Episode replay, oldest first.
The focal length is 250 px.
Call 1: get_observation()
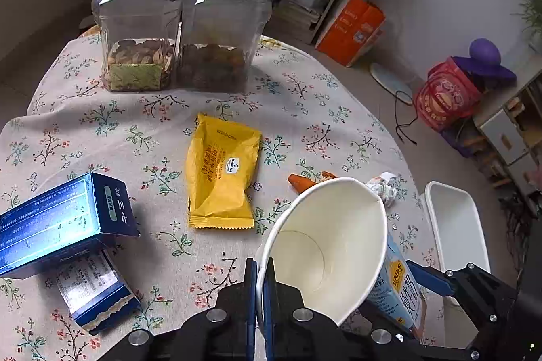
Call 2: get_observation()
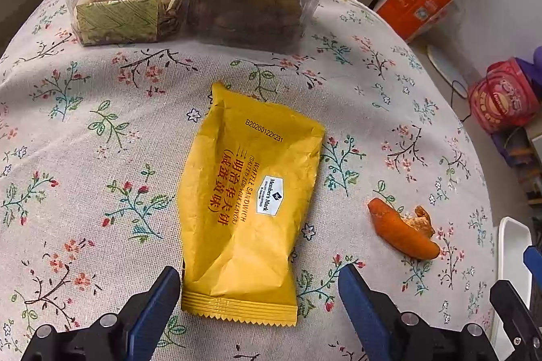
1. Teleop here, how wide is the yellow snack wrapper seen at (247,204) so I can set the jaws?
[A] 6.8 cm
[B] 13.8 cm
[A] 6.8 cm
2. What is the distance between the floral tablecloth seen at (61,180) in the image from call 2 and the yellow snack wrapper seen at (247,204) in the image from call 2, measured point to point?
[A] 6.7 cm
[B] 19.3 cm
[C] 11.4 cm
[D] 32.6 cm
[C] 11.4 cm
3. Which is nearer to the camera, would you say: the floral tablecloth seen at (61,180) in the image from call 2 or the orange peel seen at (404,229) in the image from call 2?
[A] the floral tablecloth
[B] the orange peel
[A] the floral tablecloth
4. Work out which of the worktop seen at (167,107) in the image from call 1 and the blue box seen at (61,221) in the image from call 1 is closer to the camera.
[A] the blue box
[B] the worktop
[A] the blue box
